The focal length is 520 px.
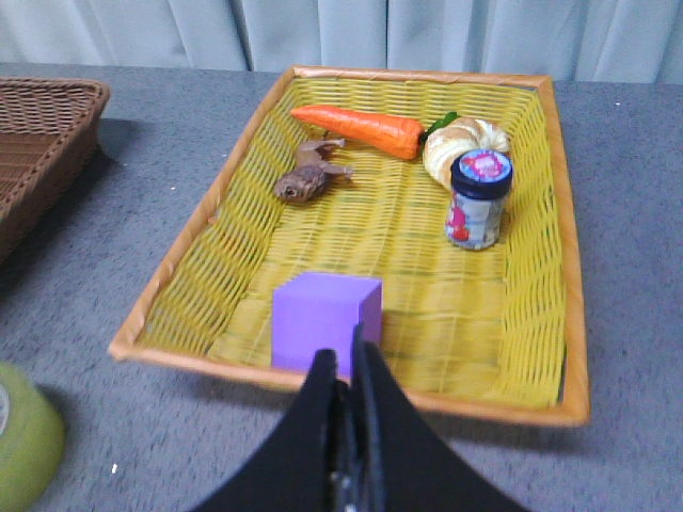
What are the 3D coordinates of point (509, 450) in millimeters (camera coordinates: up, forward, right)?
(-137, 349, 113)

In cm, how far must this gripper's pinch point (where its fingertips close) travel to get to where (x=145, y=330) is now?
26.9

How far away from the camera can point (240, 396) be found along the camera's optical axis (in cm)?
38.8

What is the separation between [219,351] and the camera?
15.59 inches

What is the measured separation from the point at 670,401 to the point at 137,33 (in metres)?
0.741

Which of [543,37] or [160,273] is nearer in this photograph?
[160,273]

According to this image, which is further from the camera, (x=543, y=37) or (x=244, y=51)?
(x=244, y=51)

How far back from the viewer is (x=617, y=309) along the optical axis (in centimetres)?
42.4

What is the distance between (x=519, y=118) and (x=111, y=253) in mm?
425

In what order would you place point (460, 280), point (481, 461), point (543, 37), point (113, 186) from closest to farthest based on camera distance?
1. point (481, 461)
2. point (460, 280)
3. point (113, 186)
4. point (543, 37)

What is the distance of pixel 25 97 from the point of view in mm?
614

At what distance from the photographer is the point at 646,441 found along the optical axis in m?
0.350

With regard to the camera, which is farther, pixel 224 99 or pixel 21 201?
pixel 224 99

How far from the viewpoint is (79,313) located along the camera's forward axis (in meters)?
0.452

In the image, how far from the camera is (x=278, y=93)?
55.0 centimetres

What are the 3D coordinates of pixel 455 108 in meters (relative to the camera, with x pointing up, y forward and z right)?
(0.144, 0.560, 0.124)

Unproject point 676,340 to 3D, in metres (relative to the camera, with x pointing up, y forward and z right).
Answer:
(-0.074, 0.401, 0.256)

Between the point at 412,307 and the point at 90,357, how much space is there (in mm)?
260

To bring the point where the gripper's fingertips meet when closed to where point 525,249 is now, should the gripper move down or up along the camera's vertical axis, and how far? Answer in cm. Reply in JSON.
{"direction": "up", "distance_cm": 2.8}

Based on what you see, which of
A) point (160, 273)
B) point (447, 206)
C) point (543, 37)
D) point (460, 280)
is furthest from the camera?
point (543, 37)

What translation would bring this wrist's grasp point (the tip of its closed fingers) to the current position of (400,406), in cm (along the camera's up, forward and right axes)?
(0.5, -3.0, 0.7)

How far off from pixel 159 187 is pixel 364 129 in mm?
227

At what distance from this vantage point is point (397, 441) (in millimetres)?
76

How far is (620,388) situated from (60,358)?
42.4 cm

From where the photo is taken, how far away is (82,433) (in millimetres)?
377

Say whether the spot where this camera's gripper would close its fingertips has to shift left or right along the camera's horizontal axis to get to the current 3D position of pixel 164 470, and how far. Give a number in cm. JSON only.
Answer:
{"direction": "left", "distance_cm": 11.9}

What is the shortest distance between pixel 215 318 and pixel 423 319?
16.3 cm
